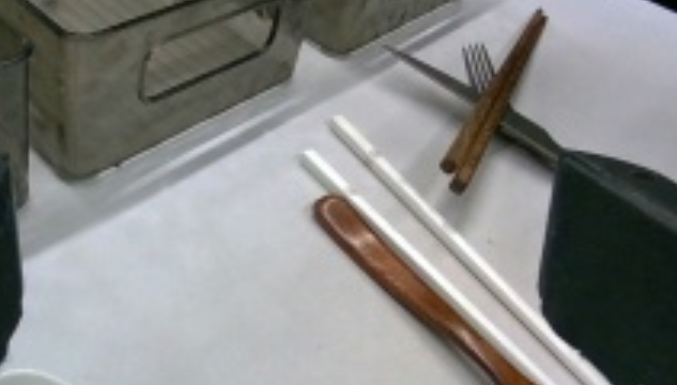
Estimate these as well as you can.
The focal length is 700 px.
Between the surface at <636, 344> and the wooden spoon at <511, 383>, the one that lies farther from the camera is the wooden spoon at <511, 383>.
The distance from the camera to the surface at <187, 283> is 26.7 cm.
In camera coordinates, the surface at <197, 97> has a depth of 31.6 cm.
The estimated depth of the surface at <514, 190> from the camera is 36.4 cm.
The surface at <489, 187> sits 36.0 cm from the camera.
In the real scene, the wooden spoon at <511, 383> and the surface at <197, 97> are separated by 17.5 cm, point to point.
